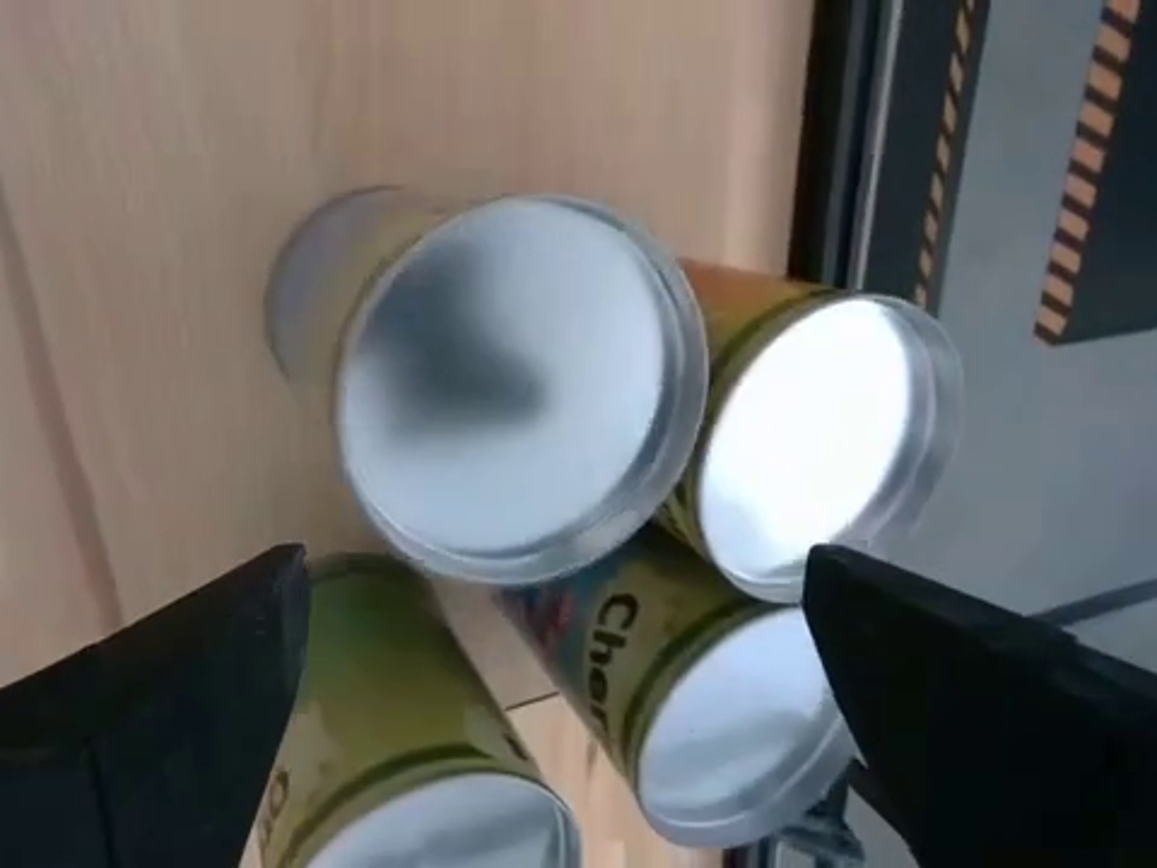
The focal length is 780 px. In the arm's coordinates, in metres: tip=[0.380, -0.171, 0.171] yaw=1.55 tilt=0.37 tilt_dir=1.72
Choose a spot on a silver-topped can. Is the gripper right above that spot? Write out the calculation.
Silver-topped can: pixel (488, 333)
Going straight down, the gripper lands at: (464, 468)
Offset right in the image ~ 0.004 m
Offset up in the image ~ 0.026 m
Image right, in the arm's axes = (cos(yaw), sin(yaw)) = (cos(1.55), sin(1.55)) = (0.021, 1.000)
Image up, in the arm's axes = (-sin(yaw), cos(yaw)) = (-1.000, 0.021)
Move = offset right * image right + offset up * image up = 0.004 * (0.021, 1.000) + 0.026 * (-1.000, 0.021) = (-0.026, 0.005) m
Goal = tip + move = (0.380, -0.171) + (-0.026, 0.005) = (0.354, -0.166) m
Length of the move = sqrt((-0.026)**2 + 0.005**2) = 0.026 m
Lined up (within 0.02 m)? 0.026 >= 0.02, so no
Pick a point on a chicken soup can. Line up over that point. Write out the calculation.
Chicken soup can: pixel (408, 784)
Going straight down, the gripper lands at: (464, 468)
Offset right in the image ~ -0.014 m
Offset up in the image ~ -0.069 m
Image right, in the arm's axes = (cos(yaw), sin(yaw)) = (cos(1.55), sin(1.55)) = (0.021, 1.000)
Image up, in the arm's axes = (-sin(yaw), cos(yaw)) = (-1.000, 0.021)
Move = offset right * image right + offset up * image up = -0.014 * (0.021, 1.000) + (-0.069) * (-1.000, 0.021) = (0.069, -0.015) m
Goal = tip + move = (0.380, -0.171) + (0.069, -0.015) = (0.449, -0.186) m
Length of the move = sqrt(0.069**2 + (-0.015)**2) = 0.071 m
Already lined up (within 0.02 m)? 0.071 >= 0.02, so no
